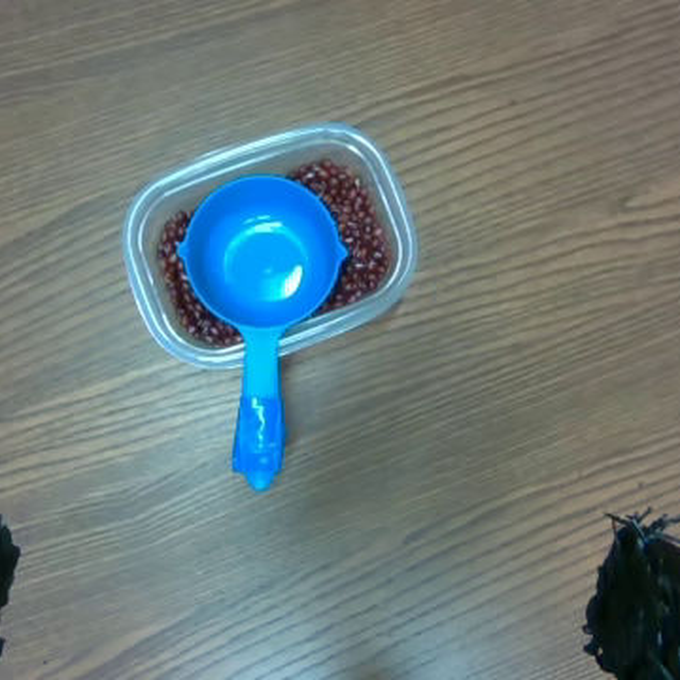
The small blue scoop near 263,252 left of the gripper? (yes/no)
yes
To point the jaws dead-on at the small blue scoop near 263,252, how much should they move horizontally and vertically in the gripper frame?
The gripper should go 0.031m left and 0.039m down.
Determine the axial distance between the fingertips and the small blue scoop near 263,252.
It's 0.296m.
